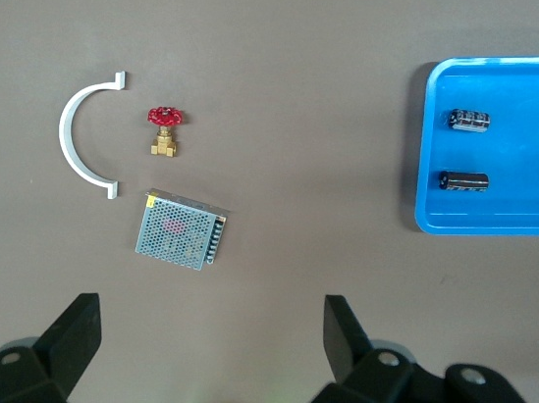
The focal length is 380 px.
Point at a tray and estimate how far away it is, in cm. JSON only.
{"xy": [506, 88], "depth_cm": 56.3}
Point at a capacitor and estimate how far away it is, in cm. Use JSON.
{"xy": [452, 181], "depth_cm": 56.8}
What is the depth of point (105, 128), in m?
0.61
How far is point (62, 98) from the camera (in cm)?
59.9
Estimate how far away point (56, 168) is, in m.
0.62
